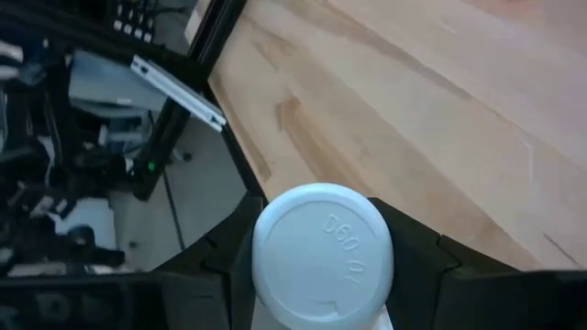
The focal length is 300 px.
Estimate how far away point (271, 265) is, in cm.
8.1
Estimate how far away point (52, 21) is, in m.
0.336
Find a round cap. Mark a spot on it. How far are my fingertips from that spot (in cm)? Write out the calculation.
Where the fingertips would meet: at (320, 214), depth ≈ 10.9 cm
Round cap: at (323, 248), depth ≈ 8.0 cm
Ahead = object depth − fingertip depth = 8.0 − 10.9 = -2.9 cm
Right of the fingertips ≈ -0.2 cm
Down from the fingertips ≈ 0.4 cm
Total distance = √(ahead² + right² + down²) = √((-2.9)² + (-0.2)² + 0.4²) = 2.9 cm
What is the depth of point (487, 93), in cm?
17.7
